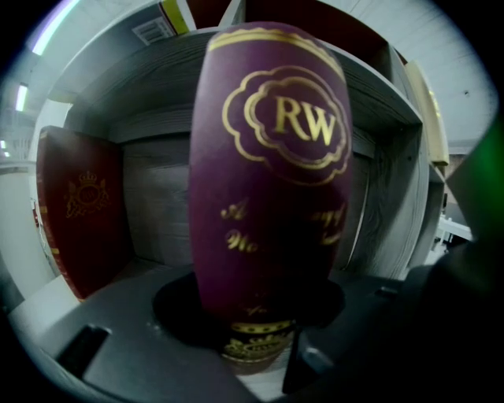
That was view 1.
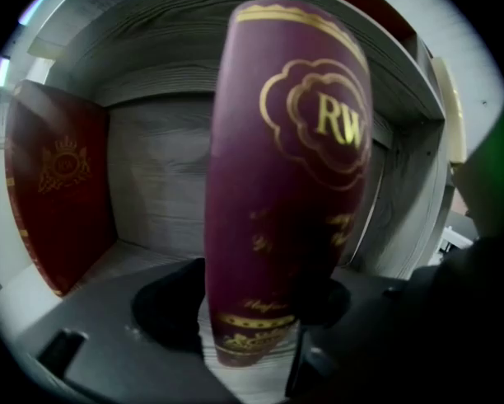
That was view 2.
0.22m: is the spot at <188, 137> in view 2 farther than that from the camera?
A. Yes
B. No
B.

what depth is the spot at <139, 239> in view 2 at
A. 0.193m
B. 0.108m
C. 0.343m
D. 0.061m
A.

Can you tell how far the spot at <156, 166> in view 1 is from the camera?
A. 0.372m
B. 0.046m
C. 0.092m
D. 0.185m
D.

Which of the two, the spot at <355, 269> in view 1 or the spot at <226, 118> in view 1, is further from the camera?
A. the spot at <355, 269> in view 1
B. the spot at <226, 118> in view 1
A.

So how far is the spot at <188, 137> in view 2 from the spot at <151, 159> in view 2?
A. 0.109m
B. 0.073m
B.

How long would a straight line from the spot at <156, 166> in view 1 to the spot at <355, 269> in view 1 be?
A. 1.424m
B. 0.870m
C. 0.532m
C.

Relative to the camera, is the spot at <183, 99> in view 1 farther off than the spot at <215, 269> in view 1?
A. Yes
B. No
A.

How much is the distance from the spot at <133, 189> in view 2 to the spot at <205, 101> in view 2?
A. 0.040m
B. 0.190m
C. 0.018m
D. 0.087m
B.

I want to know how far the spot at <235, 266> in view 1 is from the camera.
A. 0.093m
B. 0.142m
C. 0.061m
C.

